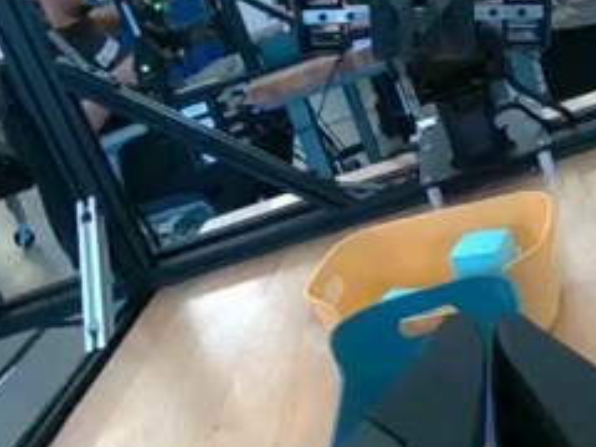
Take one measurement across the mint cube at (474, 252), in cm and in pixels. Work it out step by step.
Actual size ≈ 4.0 cm
Endpoints: (450, 255), (517, 249)
Size in the image = sqrt((517 - 450)^2 + (255 - 249)^2) = 67 px
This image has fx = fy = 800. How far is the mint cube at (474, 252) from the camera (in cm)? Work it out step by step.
Distance = focal length * actual size / size in the image = 800 * 4.0 / 67 = 47.8 cm
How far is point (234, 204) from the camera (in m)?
2.232
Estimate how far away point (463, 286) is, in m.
0.431
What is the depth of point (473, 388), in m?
0.081
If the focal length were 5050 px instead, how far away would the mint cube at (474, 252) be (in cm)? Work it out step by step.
Distance = focal length * actual size / size in the image = 5050 * 4.0 / 67 = 301.5 cm
